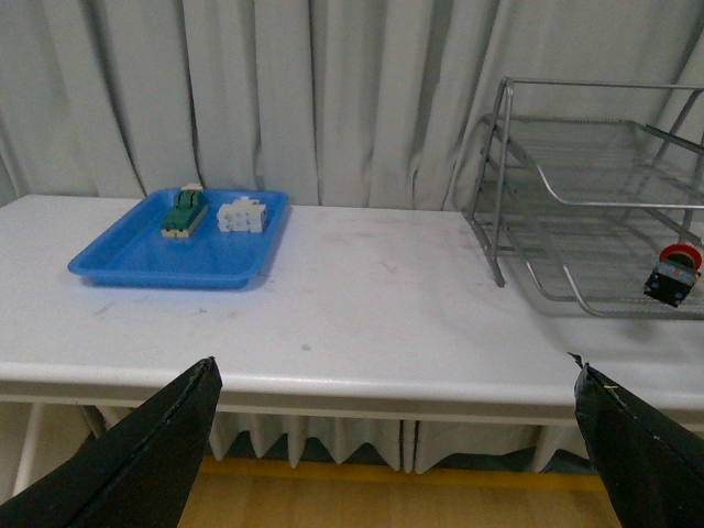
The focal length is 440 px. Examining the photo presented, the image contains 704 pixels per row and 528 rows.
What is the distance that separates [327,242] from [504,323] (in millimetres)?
309

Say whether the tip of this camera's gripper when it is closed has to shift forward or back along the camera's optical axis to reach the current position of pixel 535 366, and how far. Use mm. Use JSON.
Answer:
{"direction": "forward", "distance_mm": 381}

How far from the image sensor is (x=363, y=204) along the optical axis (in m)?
0.839

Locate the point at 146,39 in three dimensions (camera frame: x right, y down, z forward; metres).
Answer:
(-0.321, -0.363, 0.682)

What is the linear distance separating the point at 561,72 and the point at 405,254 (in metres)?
0.380

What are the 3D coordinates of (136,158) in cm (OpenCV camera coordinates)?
(-39.3, -20.4, 79.7)

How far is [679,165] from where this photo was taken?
0.651 meters

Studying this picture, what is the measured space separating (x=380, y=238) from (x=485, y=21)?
364 millimetres

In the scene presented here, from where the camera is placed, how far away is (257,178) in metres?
0.814

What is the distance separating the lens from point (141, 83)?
71.9 cm

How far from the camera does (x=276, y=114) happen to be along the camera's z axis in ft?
2.419

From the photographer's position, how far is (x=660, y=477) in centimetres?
7.6

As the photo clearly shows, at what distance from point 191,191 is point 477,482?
3.325 feet

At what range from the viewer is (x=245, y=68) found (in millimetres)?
698

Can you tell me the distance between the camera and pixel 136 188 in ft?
2.721

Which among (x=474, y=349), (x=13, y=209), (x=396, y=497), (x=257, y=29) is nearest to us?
(x=474, y=349)

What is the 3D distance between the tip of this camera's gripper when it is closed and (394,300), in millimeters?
483

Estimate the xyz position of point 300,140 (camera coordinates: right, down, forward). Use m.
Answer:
(-0.089, -0.227, 0.763)

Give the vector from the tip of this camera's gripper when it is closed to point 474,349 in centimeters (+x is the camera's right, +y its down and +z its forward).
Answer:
(13.2, 6.9, 40.3)

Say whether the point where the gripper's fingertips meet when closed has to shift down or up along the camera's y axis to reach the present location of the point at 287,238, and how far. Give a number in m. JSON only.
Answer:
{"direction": "up", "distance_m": 0.075}

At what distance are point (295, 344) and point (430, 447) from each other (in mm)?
734

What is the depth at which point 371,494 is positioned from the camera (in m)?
1.120

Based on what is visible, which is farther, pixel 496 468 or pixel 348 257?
pixel 496 468

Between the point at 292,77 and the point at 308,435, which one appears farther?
the point at 308,435

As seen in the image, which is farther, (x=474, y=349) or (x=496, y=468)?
(x=496, y=468)

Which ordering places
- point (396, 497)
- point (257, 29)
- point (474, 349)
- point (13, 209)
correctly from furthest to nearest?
point (396, 497) > point (13, 209) > point (257, 29) > point (474, 349)

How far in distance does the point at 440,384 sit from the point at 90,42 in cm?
73.0
